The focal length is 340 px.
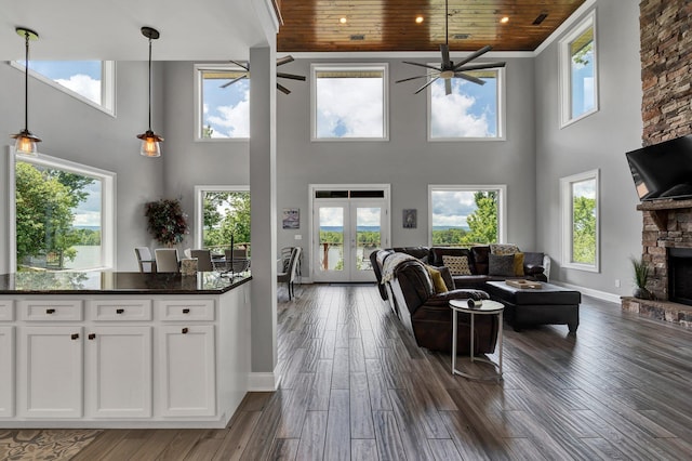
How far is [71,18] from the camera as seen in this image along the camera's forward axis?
2457mm

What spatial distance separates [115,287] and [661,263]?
6.63m

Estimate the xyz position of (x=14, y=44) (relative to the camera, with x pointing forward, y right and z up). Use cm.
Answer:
(278, -275, 154)

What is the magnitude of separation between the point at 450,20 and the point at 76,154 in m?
7.32

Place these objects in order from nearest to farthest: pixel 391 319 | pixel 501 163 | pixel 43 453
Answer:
pixel 43 453, pixel 391 319, pixel 501 163

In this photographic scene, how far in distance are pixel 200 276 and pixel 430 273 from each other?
8.00 ft

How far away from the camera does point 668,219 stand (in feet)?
15.7

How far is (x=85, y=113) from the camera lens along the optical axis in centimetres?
566

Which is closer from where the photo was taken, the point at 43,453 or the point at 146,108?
the point at 43,453

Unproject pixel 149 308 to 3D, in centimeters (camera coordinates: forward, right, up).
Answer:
(215, -126, -50)

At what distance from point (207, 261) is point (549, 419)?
16.0 feet

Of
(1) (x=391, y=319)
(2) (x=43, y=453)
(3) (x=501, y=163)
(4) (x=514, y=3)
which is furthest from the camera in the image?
(3) (x=501, y=163)

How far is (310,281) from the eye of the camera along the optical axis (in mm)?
8164

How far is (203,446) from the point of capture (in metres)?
2.00

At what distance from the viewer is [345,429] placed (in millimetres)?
2168

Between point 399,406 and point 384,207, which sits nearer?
point 399,406

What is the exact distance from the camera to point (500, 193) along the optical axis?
322 inches

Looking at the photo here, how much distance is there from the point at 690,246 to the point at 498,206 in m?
3.93

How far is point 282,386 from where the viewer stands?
9.10 feet

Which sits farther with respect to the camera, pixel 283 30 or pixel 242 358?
pixel 283 30

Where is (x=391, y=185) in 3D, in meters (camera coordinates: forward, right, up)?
(8.15, 1.12, 1.09)

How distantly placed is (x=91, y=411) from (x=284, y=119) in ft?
23.5

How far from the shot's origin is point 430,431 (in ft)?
6.98
